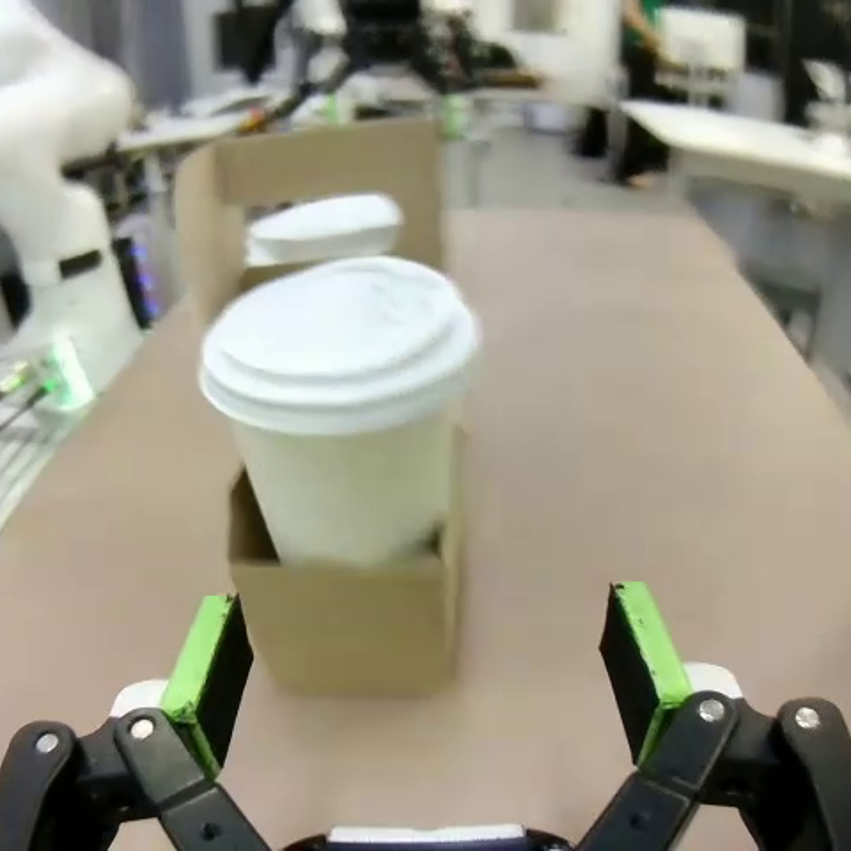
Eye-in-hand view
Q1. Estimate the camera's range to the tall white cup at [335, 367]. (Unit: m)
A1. 0.176 m.

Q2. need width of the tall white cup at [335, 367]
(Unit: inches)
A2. 3.3 in.

